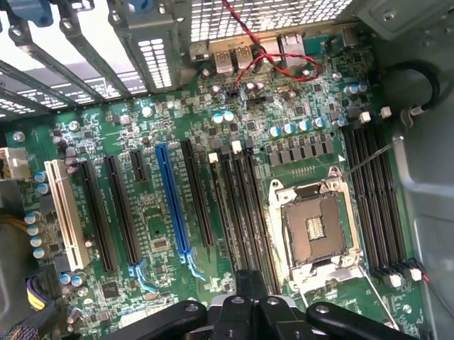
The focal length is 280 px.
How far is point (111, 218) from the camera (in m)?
0.228
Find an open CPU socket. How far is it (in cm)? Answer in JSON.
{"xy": [312, 229], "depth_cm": 25.1}
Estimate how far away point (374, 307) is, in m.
0.262
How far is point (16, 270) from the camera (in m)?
0.204
